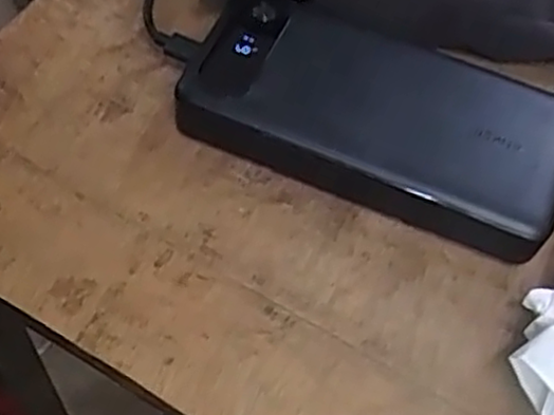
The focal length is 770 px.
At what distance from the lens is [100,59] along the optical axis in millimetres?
342

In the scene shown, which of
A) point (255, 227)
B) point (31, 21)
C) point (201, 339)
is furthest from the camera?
point (31, 21)

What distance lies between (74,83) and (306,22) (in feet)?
0.34

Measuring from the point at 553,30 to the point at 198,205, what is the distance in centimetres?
17.6

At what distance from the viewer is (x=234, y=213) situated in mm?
306

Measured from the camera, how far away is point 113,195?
0.997 ft

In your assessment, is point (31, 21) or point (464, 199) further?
point (31, 21)

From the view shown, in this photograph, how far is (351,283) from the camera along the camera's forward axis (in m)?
0.29

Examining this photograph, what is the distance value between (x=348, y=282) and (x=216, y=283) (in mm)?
51

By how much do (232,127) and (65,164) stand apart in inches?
2.71

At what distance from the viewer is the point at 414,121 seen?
307 millimetres

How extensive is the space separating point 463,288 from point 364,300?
0.04 meters

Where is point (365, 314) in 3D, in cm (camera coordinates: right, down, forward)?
(3.3, 4.1, 28.9)

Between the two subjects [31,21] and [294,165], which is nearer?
[294,165]

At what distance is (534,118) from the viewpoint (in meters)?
0.31

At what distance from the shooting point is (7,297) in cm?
28.0

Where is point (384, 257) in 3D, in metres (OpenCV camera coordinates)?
(0.042, 0.020, 0.304)

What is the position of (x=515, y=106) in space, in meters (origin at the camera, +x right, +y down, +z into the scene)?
(0.094, -0.039, 0.311)

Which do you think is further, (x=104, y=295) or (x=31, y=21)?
(x=31, y=21)

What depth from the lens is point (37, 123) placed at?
12.61 inches

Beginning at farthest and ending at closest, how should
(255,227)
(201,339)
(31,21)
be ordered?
(31,21), (255,227), (201,339)

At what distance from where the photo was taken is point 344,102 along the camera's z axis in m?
0.31
